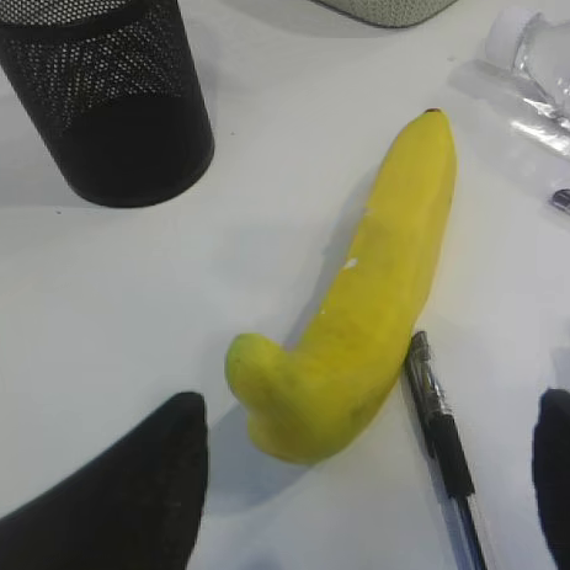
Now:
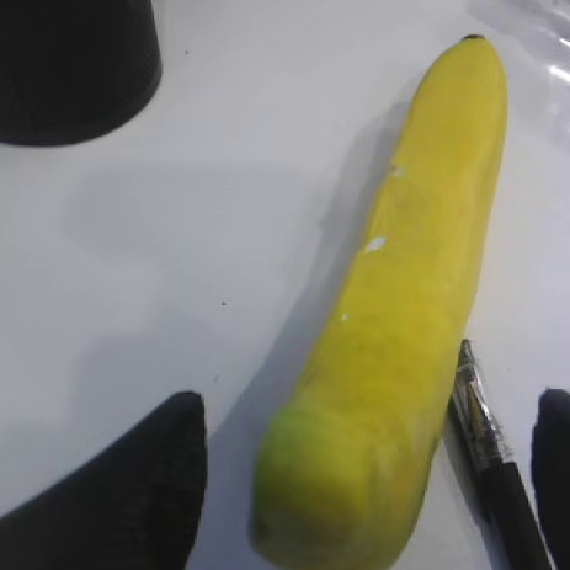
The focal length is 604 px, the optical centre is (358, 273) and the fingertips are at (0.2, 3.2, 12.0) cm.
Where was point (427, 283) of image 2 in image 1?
[382, 288]
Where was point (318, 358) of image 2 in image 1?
[302, 338]
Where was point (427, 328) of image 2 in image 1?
[379, 317]
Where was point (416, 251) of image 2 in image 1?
[377, 267]
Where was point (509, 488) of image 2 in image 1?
[446, 432]
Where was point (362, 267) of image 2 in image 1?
[340, 279]
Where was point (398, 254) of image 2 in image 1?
[365, 269]
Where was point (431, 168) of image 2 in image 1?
[392, 208]
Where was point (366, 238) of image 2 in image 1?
[345, 259]
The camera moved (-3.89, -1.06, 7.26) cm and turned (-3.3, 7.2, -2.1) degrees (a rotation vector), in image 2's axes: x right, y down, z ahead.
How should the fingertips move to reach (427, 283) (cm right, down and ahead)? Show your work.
Same point in image 1: (382, 288)
Lens distortion: small
With the camera's turn undone = (382, 288) rotated by (3.3, -7.2, 2.1) degrees = (306, 253)
Parallax in x = 306 − 427 = -121 px
Pixels from centre = 306 − 358 = -52 px
Depth = (focal length × move right − pixels from centre × move ahead) / parallax = (604 × (-3.89) − (-52) × 7.26) / (-121) = (-2349.56 − (-377.52)) / (-121) = -1972.04 / (-121) = 16.3 cm
Right of the camera = (x − centre x) × depth / focal length = (427 − 358) × 16.3 / 604 = 1.9 cm
Down from the camera = (y − centre y) × depth / focal length = (283 − 273) × 16.3 / 604 = 0.3 cm
Offset = (right, down, depth) − fingertips = (1.9, 0.3, 16.3) − (0.2, 3.2, 12.0) = (1.7, -2.9, 4.3) cm
Would the fingertips close on that exact spot? no
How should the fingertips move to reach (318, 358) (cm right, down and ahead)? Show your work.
Same point in image 1: (302, 338)
Lens distortion: small
With the camera's turn undone = (302, 338) rotated by (3.3, -7.2, 2.1) degrees = (223, 300)
Parallax in x = 223 − 318 = -95 px
Pixels from centre = 223 − 358 = -135 px
Depth = (focal length × move right − pixels from centre × move ahead) / parallax = (604 × (-3.89) − (-135) × 7.26) / (-95) = (-2349.56 − (-980.1)) / (-95) = -1369.46 / (-95) = 14.4 cm
Right of the camera = (x − centre x) × depth / focal length = (318 − 358) × 14.4 / 604 = -1.0 cm
Down from the camera = (y − centre y) × depth / focal length = (358 − 273) × 14.4 / 604 = 2.0 cm
Offset = (right, down, depth) − fingertips = (-1.0, 2.0, 14.4) − (0.2, 3.2, 12.0) = (-1.2, -1.2, 2.4) cm
Would the fingertips close on that exact spot? no
